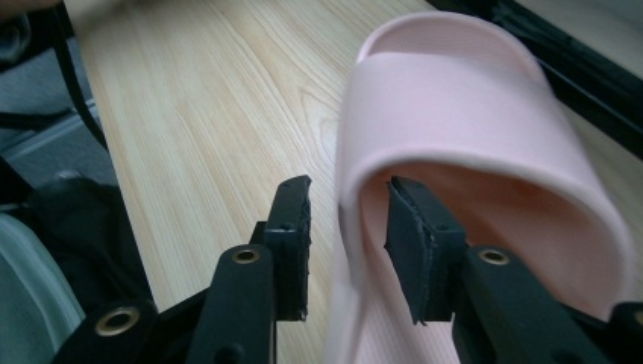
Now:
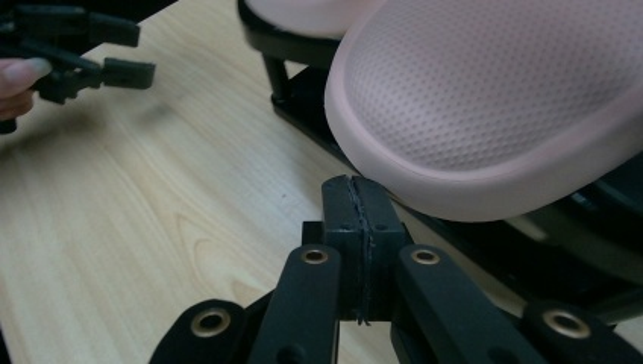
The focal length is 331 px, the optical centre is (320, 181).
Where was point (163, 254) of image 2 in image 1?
[283, 126]
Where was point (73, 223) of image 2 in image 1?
[186, 82]
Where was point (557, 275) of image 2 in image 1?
out of view
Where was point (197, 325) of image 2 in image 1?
on the gripper
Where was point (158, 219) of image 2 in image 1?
[279, 90]
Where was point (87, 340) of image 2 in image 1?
[198, 196]
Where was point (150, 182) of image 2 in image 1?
[271, 53]
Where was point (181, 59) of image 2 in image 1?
out of view
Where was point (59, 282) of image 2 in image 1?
[171, 136]
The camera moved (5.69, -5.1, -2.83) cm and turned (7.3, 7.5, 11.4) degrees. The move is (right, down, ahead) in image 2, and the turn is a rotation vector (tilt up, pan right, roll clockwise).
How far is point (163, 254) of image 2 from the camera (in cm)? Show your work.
In image 1: (283, 126)
Lens distortion: small
With the camera's turn undone = (283, 126) rotated by (-7.3, -7.5, -11.4) degrees = (233, 180)
Shift in y = 180 − 254 = -74 px
Pixels from centre = 180 − 181 = -1 px
Depth = (focal length × move down − pixels from centre × move ahead) / shift = (331 × (-5.1) − (-1) × (-2.83)) / (-74) = (-1688.1 − 2.83) / (-74) = -1690.93 / (-74) = 22.9 cm
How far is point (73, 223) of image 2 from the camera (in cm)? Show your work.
In image 1: (186, 82)
Lens distortion: small
With the camera's turn undone = (186, 82) rotated by (-7.3, -7.5, -11.4) degrees = (123, 155)
Shift in y = 155 − 223 = -68 px
Pixels from centre = 155 − 181 = -26 px
Depth = (focal length × move down − pixels from centre × move ahead) / shift = (331 × (-5.1) − (-26) × (-2.83)) / (-68) = (-1688.1 − 73.58) / (-68) = -1761.68 / (-68) = 25.9 cm
